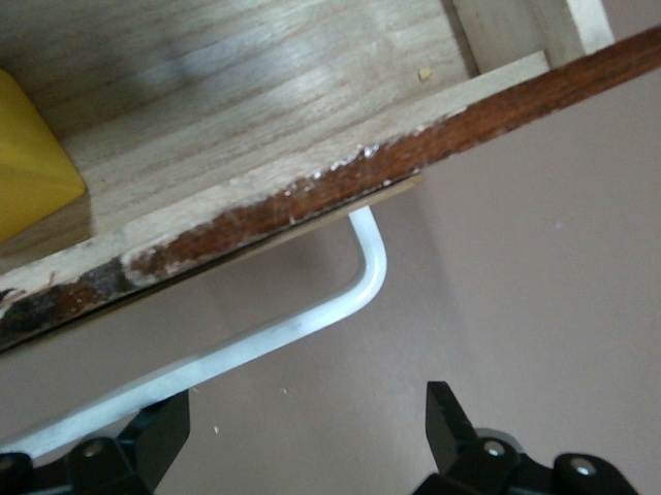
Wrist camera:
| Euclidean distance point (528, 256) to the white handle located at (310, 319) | 222 mm. |
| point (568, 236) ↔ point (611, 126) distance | 90 mm. |
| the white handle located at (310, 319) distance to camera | 141 mm. |
